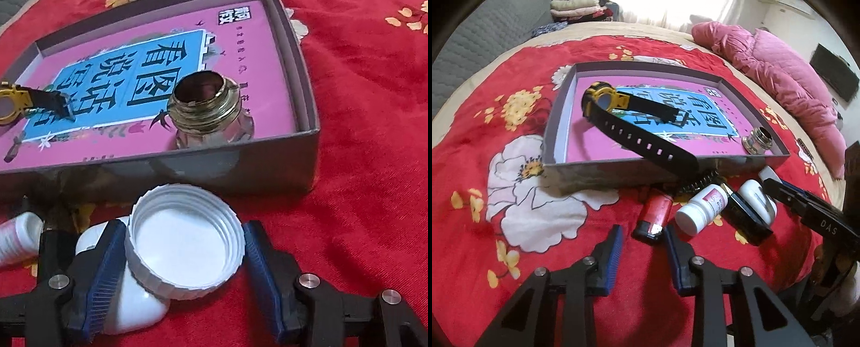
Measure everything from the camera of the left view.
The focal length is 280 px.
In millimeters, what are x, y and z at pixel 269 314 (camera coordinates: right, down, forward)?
(17, 41, 75)

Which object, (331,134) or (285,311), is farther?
(331,134)

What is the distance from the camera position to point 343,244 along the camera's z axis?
0.367ft

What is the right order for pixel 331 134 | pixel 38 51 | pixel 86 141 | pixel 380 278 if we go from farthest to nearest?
pixel 38 51, pixel 86 141, pixel 331 134, pixel 380 278

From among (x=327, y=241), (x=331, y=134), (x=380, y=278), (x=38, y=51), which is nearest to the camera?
(x=380, y=278)

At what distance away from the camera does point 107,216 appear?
15.3cm

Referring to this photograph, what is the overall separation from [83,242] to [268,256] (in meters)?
0.090

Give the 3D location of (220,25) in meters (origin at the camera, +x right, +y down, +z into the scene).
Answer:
(0.008, -0.133, 0.232)

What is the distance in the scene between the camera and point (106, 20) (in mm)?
276

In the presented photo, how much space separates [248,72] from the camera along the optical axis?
18.1 cm

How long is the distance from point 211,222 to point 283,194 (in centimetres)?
3.9

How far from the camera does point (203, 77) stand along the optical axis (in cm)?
13.2

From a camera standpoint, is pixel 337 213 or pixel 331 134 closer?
pixel 337 213

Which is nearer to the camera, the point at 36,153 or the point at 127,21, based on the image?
the point at 36,153

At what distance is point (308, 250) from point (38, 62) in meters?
0.371

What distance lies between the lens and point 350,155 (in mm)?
132

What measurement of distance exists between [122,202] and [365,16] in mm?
244

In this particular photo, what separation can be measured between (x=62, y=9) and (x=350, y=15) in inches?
19.96

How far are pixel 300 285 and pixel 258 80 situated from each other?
13.5cm

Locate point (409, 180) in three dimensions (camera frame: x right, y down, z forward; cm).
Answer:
(9.4, 0.5, 11.3)

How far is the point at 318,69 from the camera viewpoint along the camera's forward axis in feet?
0.560

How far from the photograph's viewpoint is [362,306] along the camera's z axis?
6.9 cm

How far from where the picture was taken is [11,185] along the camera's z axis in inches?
5.83
